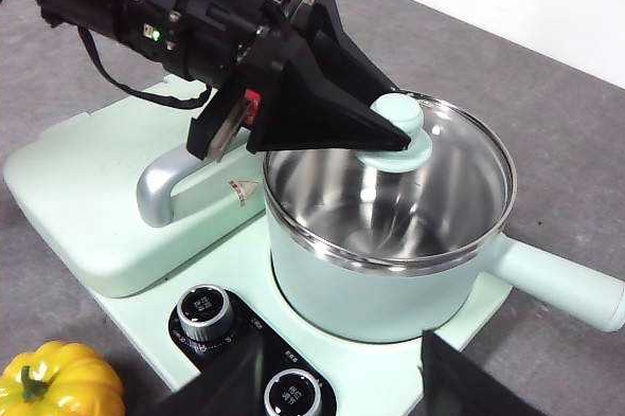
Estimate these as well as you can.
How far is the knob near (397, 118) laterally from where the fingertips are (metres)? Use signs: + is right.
0.03
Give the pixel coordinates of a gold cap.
Gold cap not found.
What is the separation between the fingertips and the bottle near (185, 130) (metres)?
No bottle in view.
